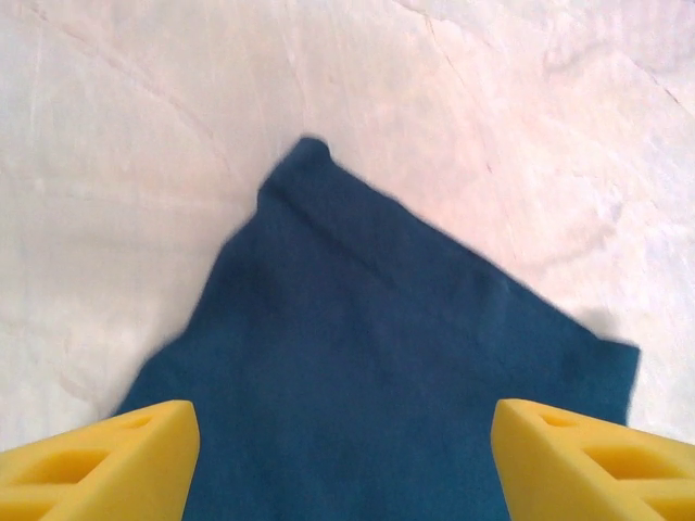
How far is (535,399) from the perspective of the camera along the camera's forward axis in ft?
0.534

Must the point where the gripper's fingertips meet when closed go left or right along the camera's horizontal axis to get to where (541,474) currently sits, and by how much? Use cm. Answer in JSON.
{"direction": "right", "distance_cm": 3.4}

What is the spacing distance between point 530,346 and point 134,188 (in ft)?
0.516

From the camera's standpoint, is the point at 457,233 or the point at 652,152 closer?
the point at 457,233

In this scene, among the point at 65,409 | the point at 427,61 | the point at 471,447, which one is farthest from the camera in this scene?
the point at 427,61

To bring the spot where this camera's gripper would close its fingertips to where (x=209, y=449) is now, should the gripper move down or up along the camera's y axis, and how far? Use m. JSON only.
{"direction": "down", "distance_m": 0.026}

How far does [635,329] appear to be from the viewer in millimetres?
181

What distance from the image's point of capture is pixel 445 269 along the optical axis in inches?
6.40

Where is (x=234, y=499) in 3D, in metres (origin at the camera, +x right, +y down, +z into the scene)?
(-0.035, 0.077, 0.137)

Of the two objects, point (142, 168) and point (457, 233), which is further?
point (457, 233)

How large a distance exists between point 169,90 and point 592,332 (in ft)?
0.625

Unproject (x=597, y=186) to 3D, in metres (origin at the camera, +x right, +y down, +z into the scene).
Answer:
(0.113, -0.033, 0.186)

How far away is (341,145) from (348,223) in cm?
3.1

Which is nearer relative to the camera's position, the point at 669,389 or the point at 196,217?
the point at 196,217

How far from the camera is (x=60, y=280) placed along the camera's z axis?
0.451 ft

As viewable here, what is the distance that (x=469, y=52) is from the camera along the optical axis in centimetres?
18.2

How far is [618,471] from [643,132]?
18.3 centimetres

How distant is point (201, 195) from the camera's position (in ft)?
0.494

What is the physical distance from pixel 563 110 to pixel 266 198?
138 millimetres

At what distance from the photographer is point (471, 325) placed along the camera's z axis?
0.523 feet

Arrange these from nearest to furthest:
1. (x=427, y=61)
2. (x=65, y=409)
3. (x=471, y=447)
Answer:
(x=65, y=409) < (x=471, y=447) < (x=427, y=61)

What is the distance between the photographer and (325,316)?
15.0 cm

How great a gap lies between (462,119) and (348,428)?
0.129 m

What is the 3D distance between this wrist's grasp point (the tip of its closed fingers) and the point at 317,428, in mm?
55

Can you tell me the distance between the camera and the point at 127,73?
151 mm

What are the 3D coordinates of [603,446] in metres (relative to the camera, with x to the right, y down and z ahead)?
(0.044, 0.031, 0.070)

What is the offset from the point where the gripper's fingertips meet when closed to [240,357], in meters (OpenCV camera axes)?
(-0.034, -0.003, 0.049)
